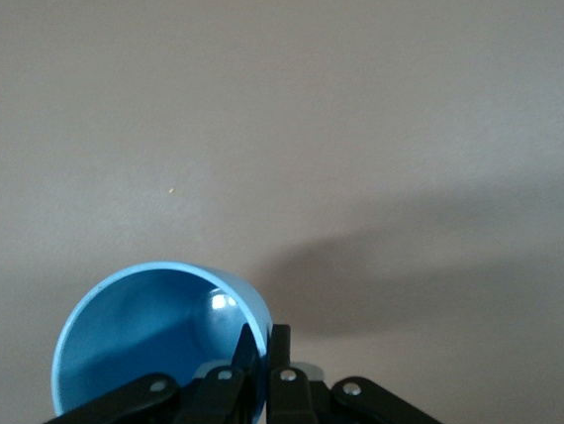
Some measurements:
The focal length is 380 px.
How far is the small light-blue plastic cup @ 149,333 from the spot at 550,172? Answer: around 0.312 meters
What's the front-to-back distance from the small light-blue plastic cup @ 149,333 to the spot at 333,163, relative to the camera? Answer: around 0.109 meters
what depth is the spot at 220,110 at Answer: around 0.312 meters
How much farther from the viewer is the spot at 158,312 than the spot at 90,417? Answer: around 0.105 meters
Estimate how far the spot at 28,311 lies from the spot at 541,237 in the physical scene. Answer: around 0.425 meters
Find the distance between the spot at 541,237 and the camera. Answer: around 0.297 meters
camera to the spot at 550,172 distance pls Answer: around 0.297 meters
